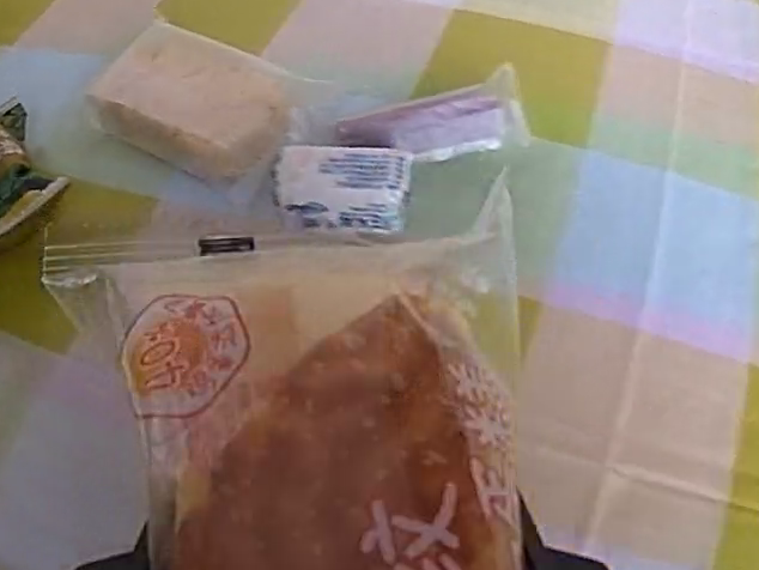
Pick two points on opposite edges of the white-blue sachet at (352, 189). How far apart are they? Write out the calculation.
Physical span ≈ 3.4 cm
Opposite edges: (273, 186), (409, 192)
Span in pixels = √((409 - 273)² + (192 - 186)²) = 136 px
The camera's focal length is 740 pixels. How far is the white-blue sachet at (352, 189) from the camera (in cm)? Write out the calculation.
Depth = focal length × physical span / span in pixels = 740 × 3.4 / 136 = 18.5 cm
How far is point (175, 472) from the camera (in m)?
0.091
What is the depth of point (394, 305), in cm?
10.3
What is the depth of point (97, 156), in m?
0.226
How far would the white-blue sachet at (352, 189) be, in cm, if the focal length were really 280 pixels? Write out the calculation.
Depth = focal length × physical span / span in pixels = 280 × 3.4 / 136 = 7.0 cm
